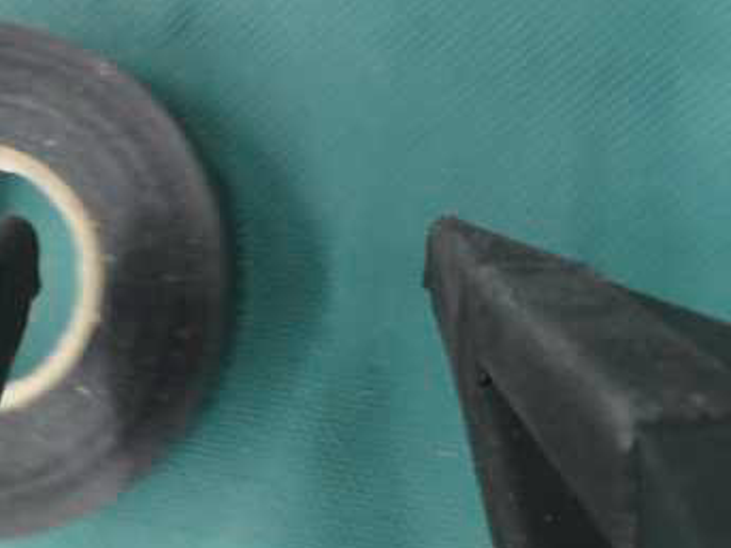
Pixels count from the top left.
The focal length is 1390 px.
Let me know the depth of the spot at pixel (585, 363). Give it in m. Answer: 0.10
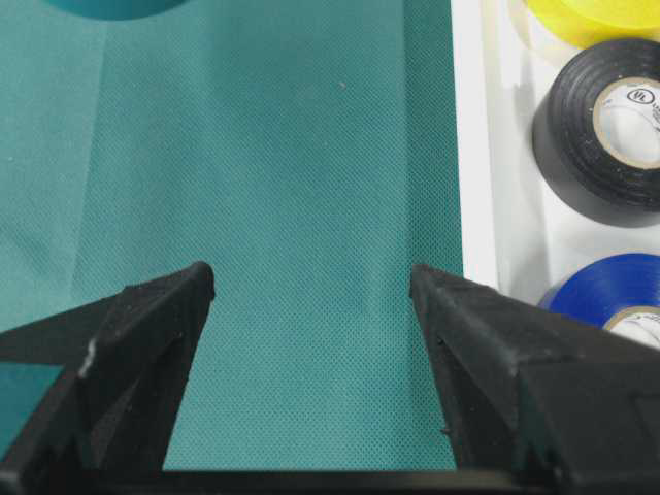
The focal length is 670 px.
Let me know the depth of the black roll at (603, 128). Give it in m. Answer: 0.26
